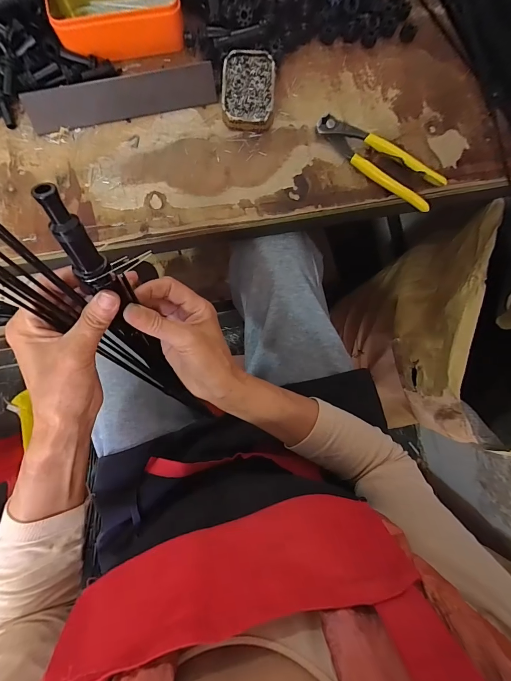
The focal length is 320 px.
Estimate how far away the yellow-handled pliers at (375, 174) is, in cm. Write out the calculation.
Edge pixels: (316, 131), (430, 206)
Real size across the line of sight ≈ 16.5 cm
Size in the image = √((430 − 316)² + (206 − 131)²) = 136 px
Depth = focal length × real size ÷ size in the image = 320 × 16.5 ÷ 136 = 38.8 cm
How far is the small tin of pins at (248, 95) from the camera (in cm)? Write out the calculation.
Edge pixels: (250, 50), (245, 130)
Real size across the line of sight ≈ 9.8 cm
Size in the image = √((250 − 245)² + (130 − 50)²) = 80 px
Depth = focal length × real size ÷ size in the image = 320 × 9.8 ÷ 80 = 39.2 cm
